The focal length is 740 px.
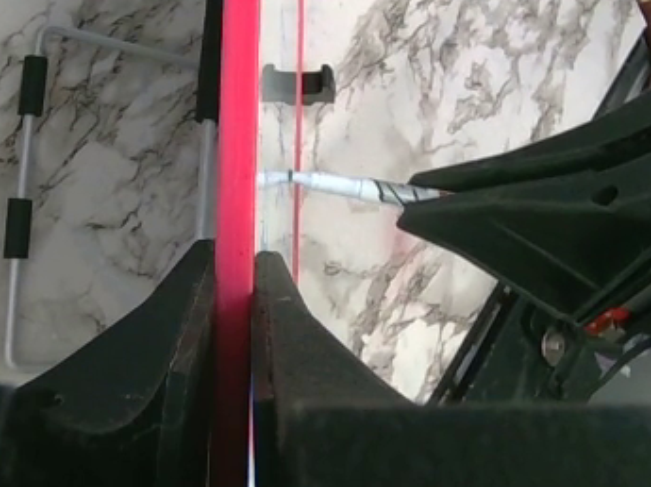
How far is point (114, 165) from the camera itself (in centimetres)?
34.4

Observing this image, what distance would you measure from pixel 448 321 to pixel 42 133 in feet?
1.01

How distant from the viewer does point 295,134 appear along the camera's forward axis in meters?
0.42

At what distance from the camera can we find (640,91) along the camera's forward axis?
729 mm

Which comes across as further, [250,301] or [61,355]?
[61,355]

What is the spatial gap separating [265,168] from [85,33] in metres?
0.12

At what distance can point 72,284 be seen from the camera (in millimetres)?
330

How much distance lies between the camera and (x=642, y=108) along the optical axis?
0.914 feet

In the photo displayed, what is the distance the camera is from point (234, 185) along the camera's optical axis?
0.12m

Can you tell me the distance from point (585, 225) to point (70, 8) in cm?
24.1

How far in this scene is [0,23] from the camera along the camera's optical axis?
1.001ft

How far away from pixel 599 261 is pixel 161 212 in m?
0.20

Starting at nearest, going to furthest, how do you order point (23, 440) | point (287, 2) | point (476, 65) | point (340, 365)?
point (23, 440) → point (340, 365) → point (287, 2) → point (476, 65)

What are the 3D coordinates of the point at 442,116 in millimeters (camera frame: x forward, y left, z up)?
(519, -81, 89)

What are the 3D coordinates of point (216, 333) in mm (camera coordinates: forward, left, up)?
(99, 15, -12)

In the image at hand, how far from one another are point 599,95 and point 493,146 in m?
0.18

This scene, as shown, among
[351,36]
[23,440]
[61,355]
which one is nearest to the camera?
[23,440]

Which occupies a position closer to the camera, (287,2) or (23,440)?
(23,440)

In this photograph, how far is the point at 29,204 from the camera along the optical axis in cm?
31.3

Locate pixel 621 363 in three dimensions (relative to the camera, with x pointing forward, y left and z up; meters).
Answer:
(0.652, -0.247, -0.099)

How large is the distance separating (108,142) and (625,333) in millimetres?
240

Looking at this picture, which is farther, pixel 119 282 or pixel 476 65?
pixel 476 65

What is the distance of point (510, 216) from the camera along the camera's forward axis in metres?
0.29
